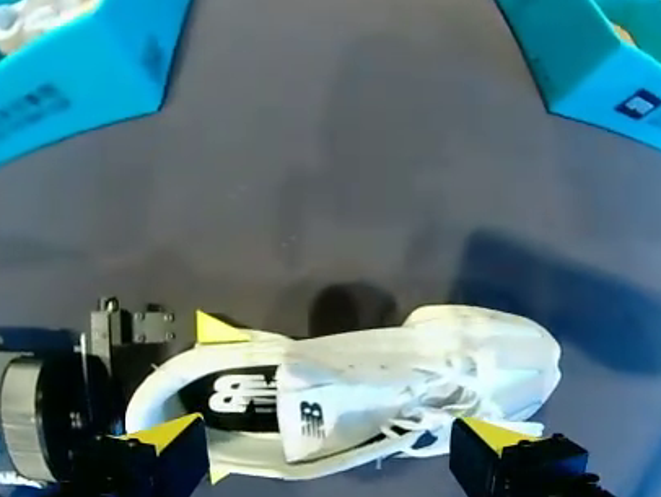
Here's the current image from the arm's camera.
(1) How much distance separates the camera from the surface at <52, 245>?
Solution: About 10 inches
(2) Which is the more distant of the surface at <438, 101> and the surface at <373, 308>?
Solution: The surface at <438, 101>
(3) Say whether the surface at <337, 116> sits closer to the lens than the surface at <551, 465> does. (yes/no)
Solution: No
